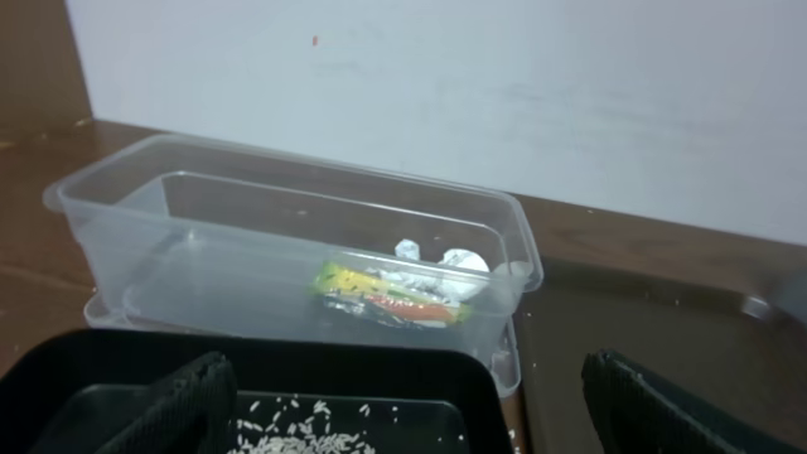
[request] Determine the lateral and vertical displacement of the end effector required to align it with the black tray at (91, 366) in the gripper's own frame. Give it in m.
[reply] 0.196 m to the left and 0.116 m down.
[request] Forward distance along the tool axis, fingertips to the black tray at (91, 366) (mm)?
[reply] Approximately 117 mm.
